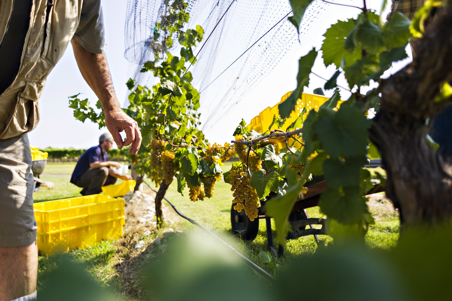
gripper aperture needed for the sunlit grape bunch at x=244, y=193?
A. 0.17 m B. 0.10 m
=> B.
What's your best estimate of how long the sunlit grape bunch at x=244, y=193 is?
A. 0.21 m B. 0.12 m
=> A.
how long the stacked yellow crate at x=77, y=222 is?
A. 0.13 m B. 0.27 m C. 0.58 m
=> C.
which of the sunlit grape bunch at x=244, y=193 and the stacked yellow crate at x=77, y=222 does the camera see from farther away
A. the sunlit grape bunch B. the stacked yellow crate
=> B.
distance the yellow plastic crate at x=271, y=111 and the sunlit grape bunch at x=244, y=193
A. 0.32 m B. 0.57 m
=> B.
